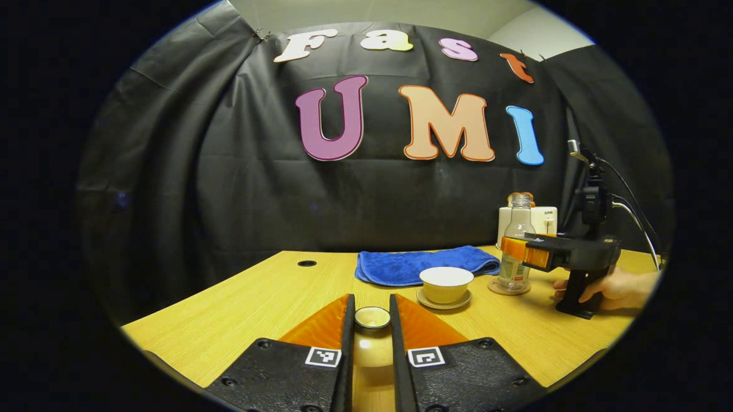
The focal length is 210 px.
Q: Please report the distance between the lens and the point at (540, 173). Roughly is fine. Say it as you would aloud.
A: fifty-nine centimetres
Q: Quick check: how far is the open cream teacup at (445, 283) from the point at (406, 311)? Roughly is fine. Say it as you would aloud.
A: seventeen centimetres
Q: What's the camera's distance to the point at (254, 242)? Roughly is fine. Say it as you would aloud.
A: sixty-four centimetres
